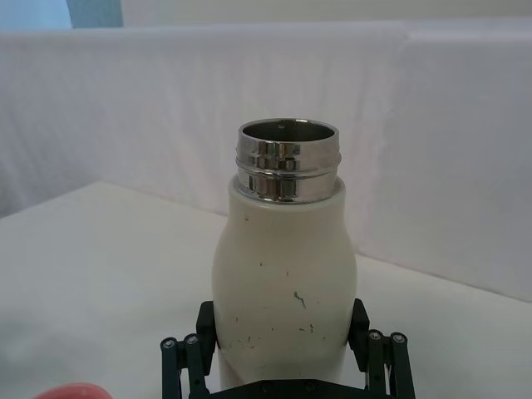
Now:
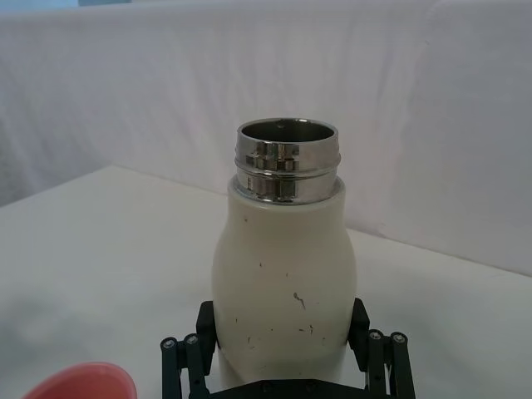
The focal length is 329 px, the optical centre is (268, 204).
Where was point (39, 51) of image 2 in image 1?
[32, 70]
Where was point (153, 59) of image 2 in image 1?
[143, 80]
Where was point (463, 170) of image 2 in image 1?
[437, 193]
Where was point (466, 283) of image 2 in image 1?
[442, 301]
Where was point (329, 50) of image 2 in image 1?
[311, 77]
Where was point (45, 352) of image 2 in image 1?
[29, 371]
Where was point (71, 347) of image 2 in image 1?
[56, 366]
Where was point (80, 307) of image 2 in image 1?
[65, 326]
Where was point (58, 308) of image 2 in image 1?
[44, 327]
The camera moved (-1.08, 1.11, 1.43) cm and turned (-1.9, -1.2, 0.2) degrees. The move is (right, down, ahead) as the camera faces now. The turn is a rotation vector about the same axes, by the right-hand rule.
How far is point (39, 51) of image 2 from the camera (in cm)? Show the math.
Same point in image 1: (32, 70)
Lens distortion: small
Without the rotation = (32, 70) rotated by (1.9, 1.2, -0.2) degrees = (39, 60)
Parallax in y = 60 - 51 = 9 px, too small to triangulate
Depth by eye ≈ 66.1 cm
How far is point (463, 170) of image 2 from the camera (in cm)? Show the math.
Same point in image 1: (437, 193)
Lens distortion: small
Without the rotation = (437, 193) rotated by (1.9, 1.2, -0.2) degrees = (446, 181)
Parallax in x = 446 - 463 = -17 px
Pixels from centre = 446 - 268 = 178 px
Depth = (focal length × move right - pixels from centre × move ahead) / parallax = (329 × (-1.08) - 178 × 1.43) / (-17) = (-355.32 - 254.54) / (-17) = -609.86 / (-17) = 35.9 cm
